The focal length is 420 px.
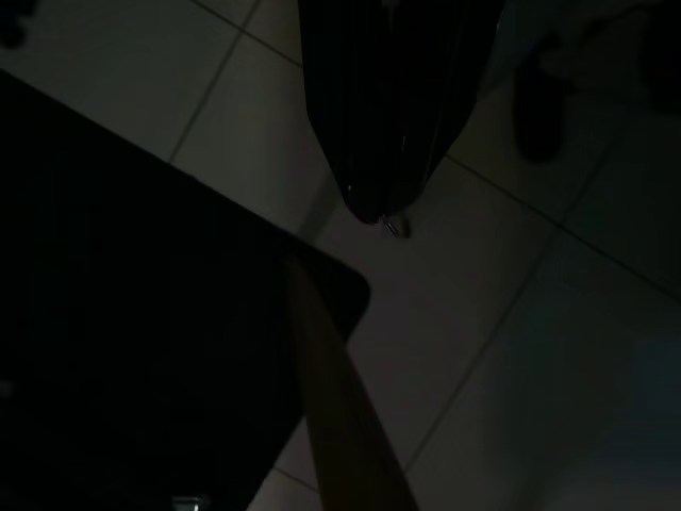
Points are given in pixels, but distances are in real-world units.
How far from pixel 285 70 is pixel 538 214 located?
48.4cm

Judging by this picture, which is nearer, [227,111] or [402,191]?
[402,191]

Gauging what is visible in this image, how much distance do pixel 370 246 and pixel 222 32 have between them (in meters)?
0.43

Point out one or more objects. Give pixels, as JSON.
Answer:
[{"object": "table leg", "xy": [341, 405]}]

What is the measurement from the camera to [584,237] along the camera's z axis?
0.71m

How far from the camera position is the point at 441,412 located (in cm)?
73.6

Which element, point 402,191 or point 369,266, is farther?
point 369,266

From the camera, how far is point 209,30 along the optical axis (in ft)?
2.25

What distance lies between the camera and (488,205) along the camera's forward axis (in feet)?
2.30

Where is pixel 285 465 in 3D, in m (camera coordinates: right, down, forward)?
(-0.101, 0.363, 0.752)

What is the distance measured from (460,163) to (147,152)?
0.52 meters

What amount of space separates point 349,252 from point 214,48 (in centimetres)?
40.2

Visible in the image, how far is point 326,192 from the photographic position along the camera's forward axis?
0.70 meters

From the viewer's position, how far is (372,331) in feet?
2.34

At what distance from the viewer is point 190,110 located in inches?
27.31

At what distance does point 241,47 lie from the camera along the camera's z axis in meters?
0.69

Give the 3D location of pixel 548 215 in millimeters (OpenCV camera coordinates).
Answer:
(348, -80, 709)
